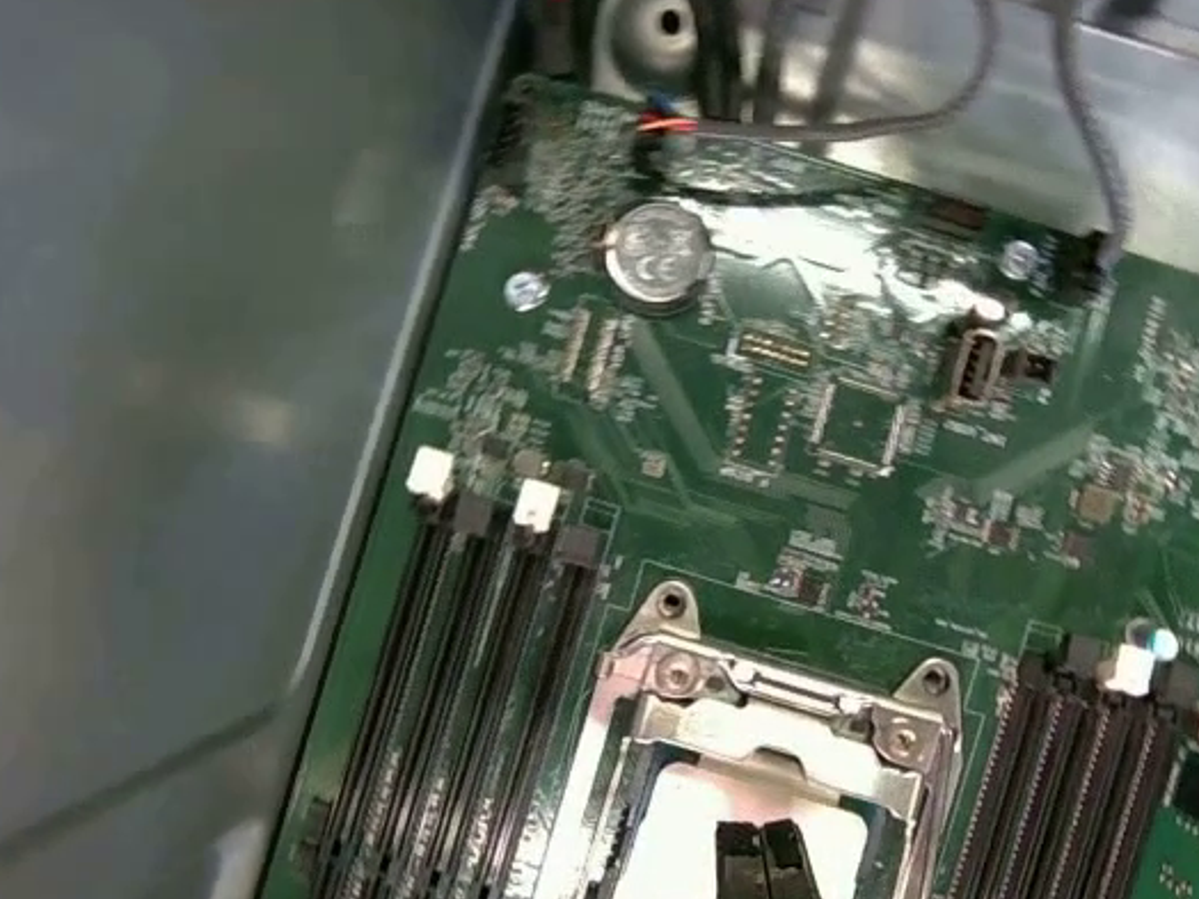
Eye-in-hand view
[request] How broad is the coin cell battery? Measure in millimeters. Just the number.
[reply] 21
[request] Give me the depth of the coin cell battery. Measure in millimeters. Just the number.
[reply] 179
